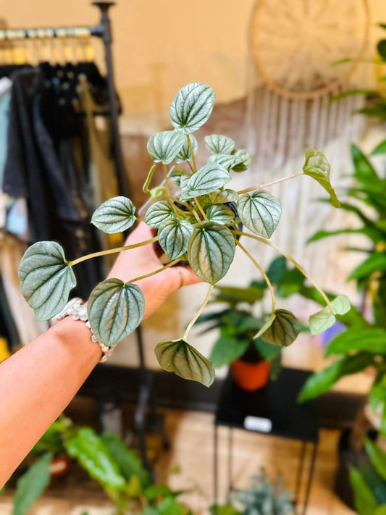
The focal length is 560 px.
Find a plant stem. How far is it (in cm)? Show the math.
Location: (292, 261)
Edge pixels: (235, 231), (333, 309)
Span in the image = sqrt((333 - 235)^2 + (309 - 231)^2) = 125 px
True span ≈ 10.3 cm
Depth = focal length * true span / span in the image = 560 * 10.3 / 125 = 46.1 cm
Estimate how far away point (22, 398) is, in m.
0.459
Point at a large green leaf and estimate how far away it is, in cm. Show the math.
Location: (45, 279)
Edge pixels: (43, 241), (48, 319)
Span in the image = sqrt((48 - 43)^2 + (319 - 241)^2) = 78 px
True span ≈ 5.9 cm
Depth = focal length * true span / span in the image = 560 * 5.9 / 78 = 42.4 cm
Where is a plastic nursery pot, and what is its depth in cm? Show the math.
Location: (250, 371)
Edge pixels: (248, 391), (253, 348)
Span in the image = sqrt((253 - 248)^2 + (391 - 348)^2) = 43 px
True span ≈ 8.8 cm
Depth = focal length * true span / span in the image = 560 * 8.8 / 43 = 114.6 cm
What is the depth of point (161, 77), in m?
1.160
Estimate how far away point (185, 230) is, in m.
0.435
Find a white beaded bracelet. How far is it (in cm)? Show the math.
Location: (82, 316)
Edge pixels: (67, 302), (109, 356)
Span in the image = sqrt((109 - 67)^2 + (356 - 302)^2) = 68 px
True span ≈ 6.3 cm
Depth = focal length * true span / span in the image = 560 * 6.3 / 68 = 51.9 cm
